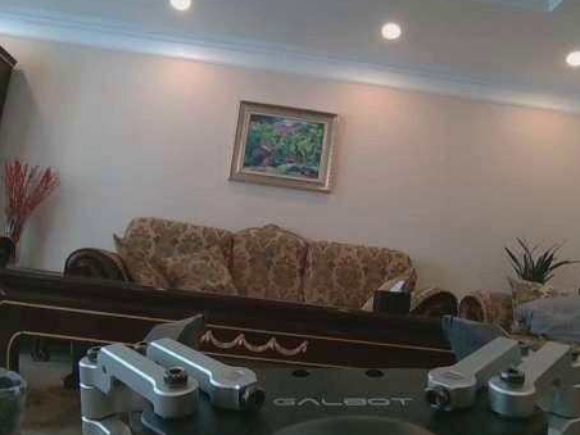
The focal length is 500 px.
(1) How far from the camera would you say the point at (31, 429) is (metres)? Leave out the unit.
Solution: 1.650
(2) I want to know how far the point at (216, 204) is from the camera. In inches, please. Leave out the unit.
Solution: 151.7
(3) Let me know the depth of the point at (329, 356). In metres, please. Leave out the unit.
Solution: 1.710
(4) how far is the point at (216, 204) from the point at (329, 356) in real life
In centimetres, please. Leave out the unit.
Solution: 232.4
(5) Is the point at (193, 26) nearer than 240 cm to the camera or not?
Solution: nope
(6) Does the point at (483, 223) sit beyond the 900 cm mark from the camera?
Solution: nope
